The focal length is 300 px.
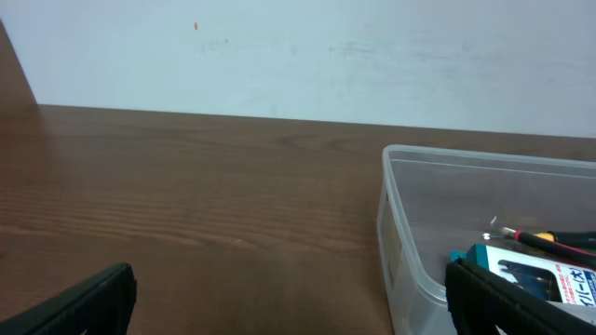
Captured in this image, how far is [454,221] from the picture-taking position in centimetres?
37.8

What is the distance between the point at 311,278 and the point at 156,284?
14.5 cm

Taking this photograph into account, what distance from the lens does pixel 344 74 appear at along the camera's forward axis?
1.874ft

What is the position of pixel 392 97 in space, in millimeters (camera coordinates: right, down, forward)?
(180, -139, 591)

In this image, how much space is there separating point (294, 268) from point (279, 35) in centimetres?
41.2

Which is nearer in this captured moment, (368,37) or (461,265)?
(461,265)

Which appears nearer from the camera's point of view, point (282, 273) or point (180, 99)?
point (282, 273)

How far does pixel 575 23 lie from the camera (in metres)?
0.51

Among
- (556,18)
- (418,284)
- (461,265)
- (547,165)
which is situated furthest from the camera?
(556,18)

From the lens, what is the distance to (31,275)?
0.28 metres

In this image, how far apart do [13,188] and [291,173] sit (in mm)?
364

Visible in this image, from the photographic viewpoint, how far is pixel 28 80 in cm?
59.8

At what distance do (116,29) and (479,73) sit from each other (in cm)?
67.0

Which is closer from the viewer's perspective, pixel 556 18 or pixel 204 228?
pixel 204 228

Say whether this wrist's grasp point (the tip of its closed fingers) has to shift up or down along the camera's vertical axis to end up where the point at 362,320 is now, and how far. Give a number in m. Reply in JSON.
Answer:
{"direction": "down", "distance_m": 0.099}

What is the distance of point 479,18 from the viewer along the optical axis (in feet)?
1.67

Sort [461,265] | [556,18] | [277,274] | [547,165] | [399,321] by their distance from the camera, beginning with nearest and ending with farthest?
[461,265]
[399,321]
[277,274]
[547,165]
[556,18]

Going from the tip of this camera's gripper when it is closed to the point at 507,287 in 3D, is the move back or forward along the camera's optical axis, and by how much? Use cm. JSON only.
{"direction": "back", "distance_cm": 2.2}

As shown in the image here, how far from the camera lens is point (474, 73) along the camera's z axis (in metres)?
0.56

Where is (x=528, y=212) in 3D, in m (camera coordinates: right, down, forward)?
(0.280, 0.055, 0.367)

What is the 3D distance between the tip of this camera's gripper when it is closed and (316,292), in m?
0.20

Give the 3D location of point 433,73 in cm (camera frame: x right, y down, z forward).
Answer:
(24.9, -17.6, 56.4)

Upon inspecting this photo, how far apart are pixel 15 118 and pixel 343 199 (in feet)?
2.06

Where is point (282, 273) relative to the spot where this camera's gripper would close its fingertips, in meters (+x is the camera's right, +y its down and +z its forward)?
(-0.017, 0.070, 0.204)

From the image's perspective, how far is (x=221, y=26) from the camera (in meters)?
0.53

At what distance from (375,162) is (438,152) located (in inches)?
6.63

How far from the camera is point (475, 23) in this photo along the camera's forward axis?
0.52m
